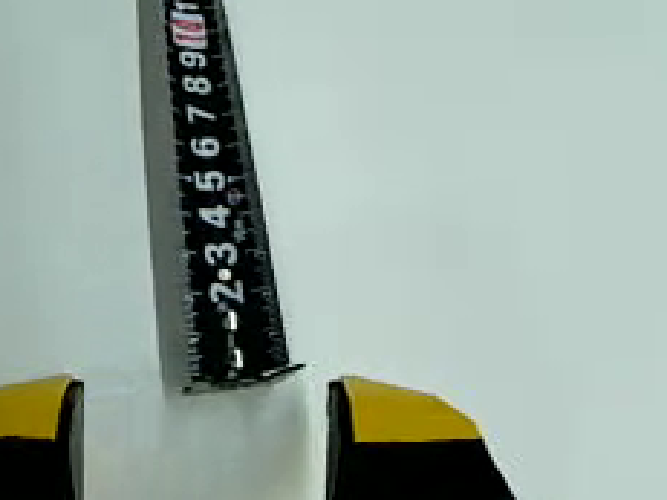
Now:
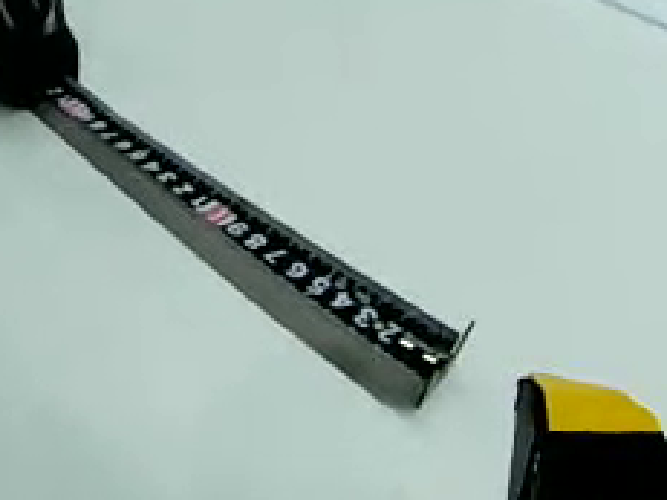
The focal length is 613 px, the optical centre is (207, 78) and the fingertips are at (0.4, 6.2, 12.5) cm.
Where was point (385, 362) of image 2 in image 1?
[188, 320]
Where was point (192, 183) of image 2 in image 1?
out of view
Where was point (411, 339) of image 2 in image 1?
[238, 319]
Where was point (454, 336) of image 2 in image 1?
[275, 362]
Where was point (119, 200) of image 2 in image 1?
out of view
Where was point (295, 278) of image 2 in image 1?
[195, 155]
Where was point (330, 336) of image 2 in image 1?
[167, 249]
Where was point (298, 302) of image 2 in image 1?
[169, 186]
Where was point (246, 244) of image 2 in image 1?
[184, 81]
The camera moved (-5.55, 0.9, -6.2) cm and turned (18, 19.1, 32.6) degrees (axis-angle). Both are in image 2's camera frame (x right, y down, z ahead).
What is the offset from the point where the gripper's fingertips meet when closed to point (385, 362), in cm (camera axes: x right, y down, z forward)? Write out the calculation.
In image 1: (188, 320)
Lens distortion: too large to triangulate
Depth ≈ 16.7 cm
Right of the camera ≈ 5.4 cm
Down from the camera ≈ 8.7 cm
From the fingertips = (right, down, depth) - fingertips = (5.4, 8.7, 16.7) - (0.4, 6.2, 12.5) = (5.0, 2.5, 4.2) cm
Is that point where the fingertips would close? no
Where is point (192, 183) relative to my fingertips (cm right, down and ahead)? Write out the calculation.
In image 1: out of view, so can't triangulate
Depth ≈ 24.1 cm
Right of the camera = (x - centre x) · depth / focal length = (192 - 207) · 24.1 / 613 = -0.6 cm
Down from the camera = (y - centre y) · depth / focal length = (183 - 78) · 24.1 / 613 = 4.1 cm
From the fingertips = (right, down, depth) - fingertips = (-0.6, 4.1, 24.1) - (0.4, 6.2, 12.5) = (-1.0, -2.1, 11.6) cm
Is that point where the fingertips would close? no
